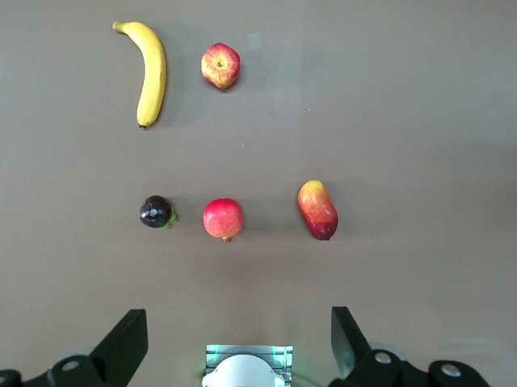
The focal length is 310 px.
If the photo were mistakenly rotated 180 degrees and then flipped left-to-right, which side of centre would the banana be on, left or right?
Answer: left
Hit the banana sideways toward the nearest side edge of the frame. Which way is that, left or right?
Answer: left
